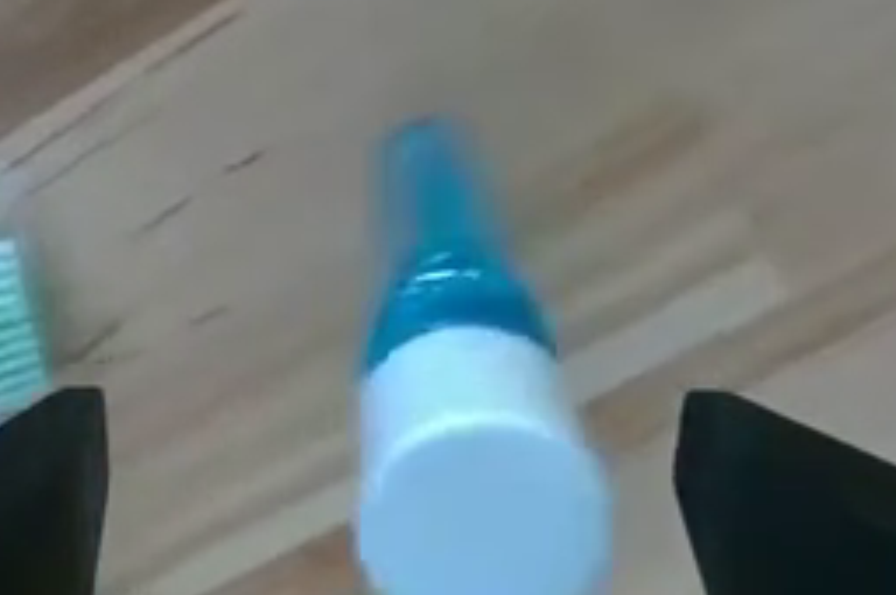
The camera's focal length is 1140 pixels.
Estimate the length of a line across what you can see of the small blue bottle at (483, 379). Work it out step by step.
Actual size: about 2.0 cm
Edges: (362, 379), (561, 379)
Size in pixels = 561 - 362 = 199 px
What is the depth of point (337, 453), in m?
0.199
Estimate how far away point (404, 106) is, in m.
0.180
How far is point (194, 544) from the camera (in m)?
0.206
